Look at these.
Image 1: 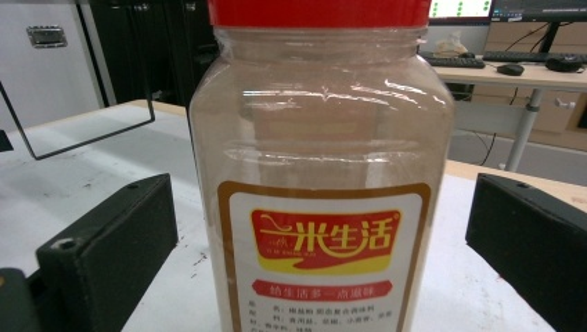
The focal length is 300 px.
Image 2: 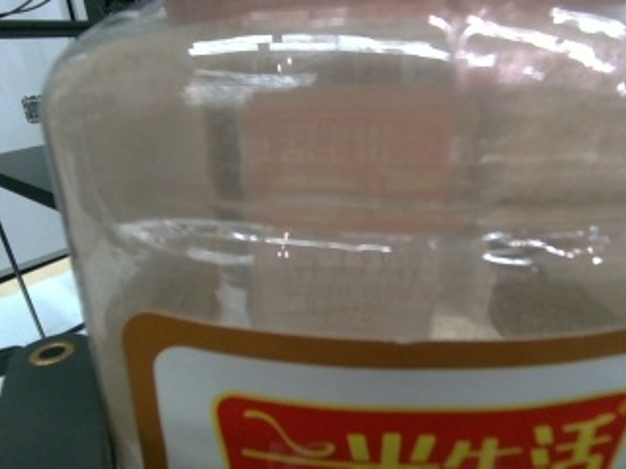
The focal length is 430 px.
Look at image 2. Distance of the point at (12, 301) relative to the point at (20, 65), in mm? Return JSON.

{"estimate_mm": 1487}

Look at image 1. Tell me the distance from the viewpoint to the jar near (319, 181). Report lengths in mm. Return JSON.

{"estimate_mm": 73}

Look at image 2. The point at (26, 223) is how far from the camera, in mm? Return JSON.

{"estimate_mm": 1774}

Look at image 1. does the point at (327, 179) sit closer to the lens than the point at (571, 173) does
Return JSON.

{"estimate": true}

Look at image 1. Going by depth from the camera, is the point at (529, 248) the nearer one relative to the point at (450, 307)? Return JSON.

{"estimate": true}

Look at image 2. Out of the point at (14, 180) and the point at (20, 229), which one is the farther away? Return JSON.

{"estimate": "point at (20, 229)"}

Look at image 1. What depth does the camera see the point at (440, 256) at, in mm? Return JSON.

{"estimate_mm": 254}

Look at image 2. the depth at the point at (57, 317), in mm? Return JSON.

{"estimate_mm": 544}

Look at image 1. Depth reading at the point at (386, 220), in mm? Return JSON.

{"estimate_mm": 78}

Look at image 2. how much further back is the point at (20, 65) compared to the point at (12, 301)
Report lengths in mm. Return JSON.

{"estimate_mm": 1063}

